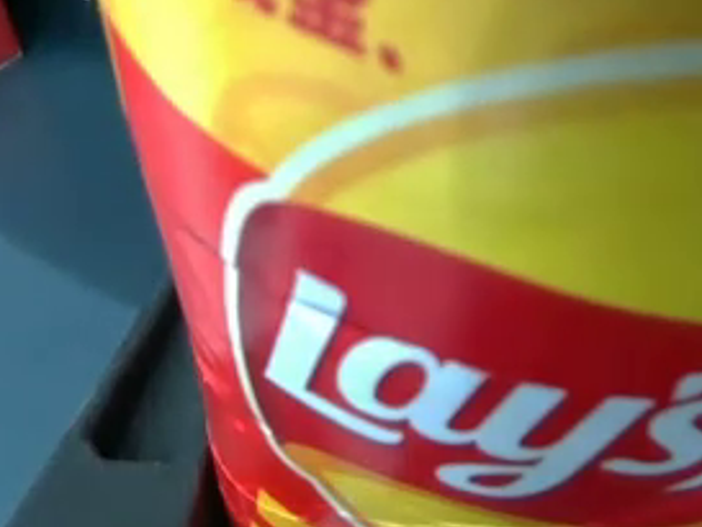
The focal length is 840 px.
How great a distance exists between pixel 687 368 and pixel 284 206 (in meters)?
0.026

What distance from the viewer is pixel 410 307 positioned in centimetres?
4.9

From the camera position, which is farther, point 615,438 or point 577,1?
point 615,438

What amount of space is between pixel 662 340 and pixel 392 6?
2.5 centimetres

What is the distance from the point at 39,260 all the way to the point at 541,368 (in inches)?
17.13

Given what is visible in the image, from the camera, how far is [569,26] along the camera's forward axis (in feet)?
0.114

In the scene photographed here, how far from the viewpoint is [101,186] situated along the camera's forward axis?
19.33 inches

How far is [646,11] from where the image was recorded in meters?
0.034

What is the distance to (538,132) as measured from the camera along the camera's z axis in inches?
1.51

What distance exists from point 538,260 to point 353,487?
1.14 inches

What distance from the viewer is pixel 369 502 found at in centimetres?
6.6

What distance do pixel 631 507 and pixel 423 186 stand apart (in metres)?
0.035

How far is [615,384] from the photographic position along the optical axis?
5.1cm

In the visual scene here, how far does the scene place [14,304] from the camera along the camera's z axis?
1.399 ft

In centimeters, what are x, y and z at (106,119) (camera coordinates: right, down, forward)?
(-15.2, -9.0, 53.1)

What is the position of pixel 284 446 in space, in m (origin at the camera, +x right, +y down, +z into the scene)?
(-0.005, 0.014, 0.065)

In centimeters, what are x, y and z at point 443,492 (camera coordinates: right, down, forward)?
(0.7, 1.7, 6.3)

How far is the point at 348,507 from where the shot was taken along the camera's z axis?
0.068 metres
